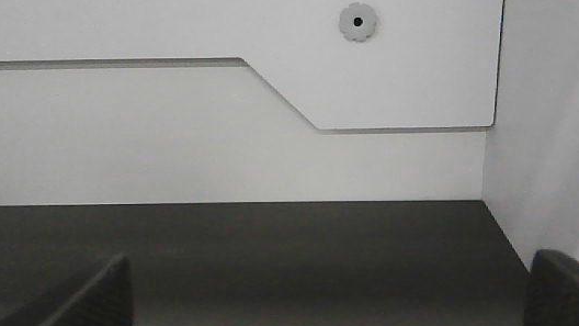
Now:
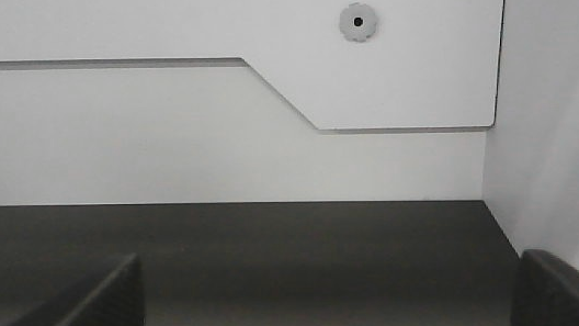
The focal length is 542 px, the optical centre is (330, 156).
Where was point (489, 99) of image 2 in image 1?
[489, 99]
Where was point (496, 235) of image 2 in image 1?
[496, 235]
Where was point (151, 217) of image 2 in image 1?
[151, 218]
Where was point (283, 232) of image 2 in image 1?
[283, 232]
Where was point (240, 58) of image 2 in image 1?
[240, 58]
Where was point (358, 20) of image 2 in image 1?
[357, 20]
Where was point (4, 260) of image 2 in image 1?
[3, 261]
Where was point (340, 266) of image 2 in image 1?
[340, 266]
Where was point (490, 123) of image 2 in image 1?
[490, 123]
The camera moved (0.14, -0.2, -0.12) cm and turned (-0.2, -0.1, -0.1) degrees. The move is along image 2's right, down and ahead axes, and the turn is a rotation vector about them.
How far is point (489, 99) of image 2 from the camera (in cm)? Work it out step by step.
Match in image 1: (489, 99)
Lens distortion: small
Without the rotation = (489, 99) rotated by (0.2, 0.1, 0.1) degrees = (490, 97)
Shift in y = 97 - 99 = -2 px, too small to triangulate
Estimated depth ≈ 80.1 cm
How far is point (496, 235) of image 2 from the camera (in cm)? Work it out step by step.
Match in image 1: (496, 235)
Lens distortion: small
Without the rotation = (496, 235) rotated by (0.2, 0.1, 0.1) degrees = (497, 233)
Shift in y = 233 - 235 = -2 px, too small to triangulate
Estimated depth ≈ 76.3 cm
